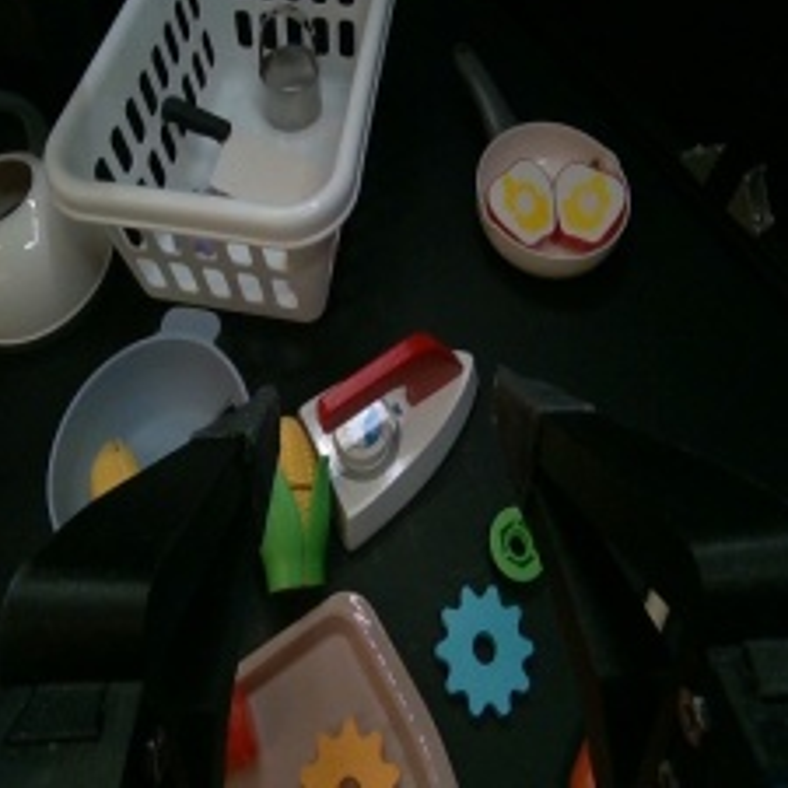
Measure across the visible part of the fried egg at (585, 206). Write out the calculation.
Actual span ≈ 4.9 cm
Opposite edges: (558, 206), (625, 206)
Span in pixels = 625 - 558 = 67 px
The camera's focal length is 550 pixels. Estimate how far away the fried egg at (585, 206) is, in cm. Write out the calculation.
Distance = focal length * actual span / span in pixels = 550 * 4.9 / 67 = 40.2 cm
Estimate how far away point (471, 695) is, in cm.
30.8
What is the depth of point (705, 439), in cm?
37.0
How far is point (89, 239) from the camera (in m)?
0.425
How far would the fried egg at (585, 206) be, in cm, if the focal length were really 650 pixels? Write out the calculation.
Distance = focal length * actual span / span in pixels = 650 * 4.9 / 67 = 47.5 cm
